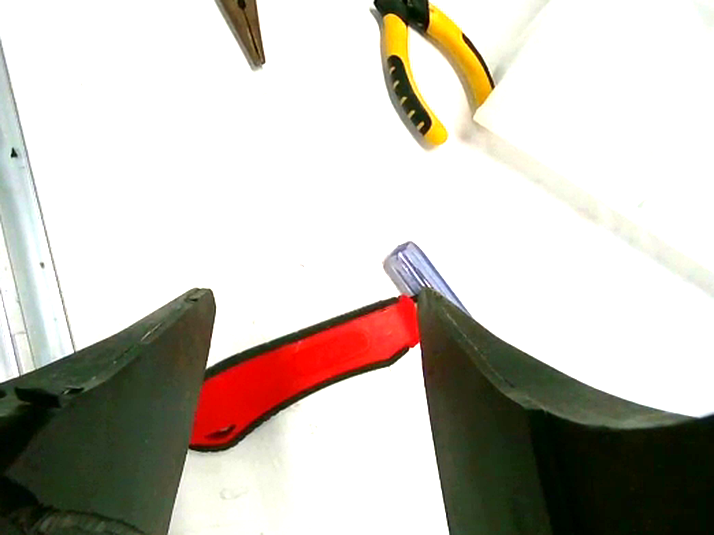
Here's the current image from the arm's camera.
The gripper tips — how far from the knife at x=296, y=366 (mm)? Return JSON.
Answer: {"estimate_mm": 128}
